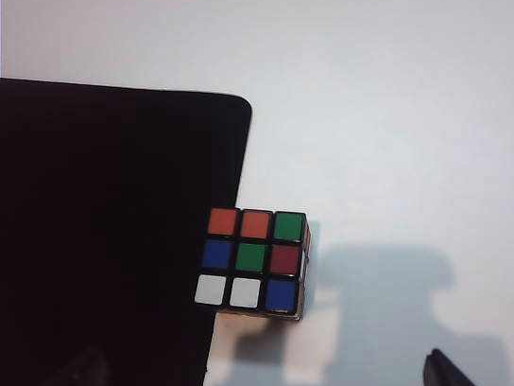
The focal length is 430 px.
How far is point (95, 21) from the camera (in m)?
0.377
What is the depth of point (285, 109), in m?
0.338
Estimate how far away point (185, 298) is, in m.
0.287
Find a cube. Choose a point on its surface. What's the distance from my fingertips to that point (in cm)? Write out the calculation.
Where the fingertips would meet: pixel (267, 364), depth ≈ 9.6 cm
Cube: pixel (255, 254), depth ≈ 23.7 cm
Ahead = object depth − fingertip depth = 23.7 − 9.6 = 14.1 cm
Right of the fingertips ≈ -2.0 cm
Down from the fingertips ≈ -0.5 cm
Total distance = √(ahead² + right² + down²) = √(14.1² + (-2.0)² + (-0.5)²) = 14.2 cm
